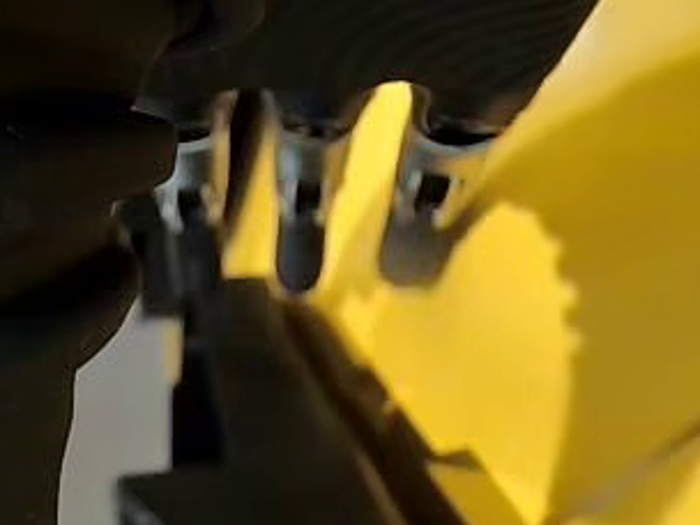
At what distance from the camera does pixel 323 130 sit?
0.406ft

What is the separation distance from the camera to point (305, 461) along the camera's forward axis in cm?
21.8

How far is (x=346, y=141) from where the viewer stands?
0.131 meters

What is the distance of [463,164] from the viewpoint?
124mm

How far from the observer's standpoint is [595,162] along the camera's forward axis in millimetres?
154

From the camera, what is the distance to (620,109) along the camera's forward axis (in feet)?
0.491

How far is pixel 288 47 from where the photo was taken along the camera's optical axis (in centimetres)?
9.0

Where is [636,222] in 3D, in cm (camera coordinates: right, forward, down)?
(5.2, 14.4, -0.6)

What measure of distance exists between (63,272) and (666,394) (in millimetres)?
111

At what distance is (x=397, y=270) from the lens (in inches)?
6.33

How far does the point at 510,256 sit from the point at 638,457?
5.4 centimetres

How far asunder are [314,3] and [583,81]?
0.299 ft

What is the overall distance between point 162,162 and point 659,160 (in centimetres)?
10.2

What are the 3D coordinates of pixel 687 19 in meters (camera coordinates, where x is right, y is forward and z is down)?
(0.055, 0.138, -0.040)

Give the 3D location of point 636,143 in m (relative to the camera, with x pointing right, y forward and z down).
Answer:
(0.051, 0.146, -0.021)

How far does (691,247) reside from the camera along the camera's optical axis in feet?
0.438

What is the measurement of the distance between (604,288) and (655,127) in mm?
30

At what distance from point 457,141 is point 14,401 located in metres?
0.083
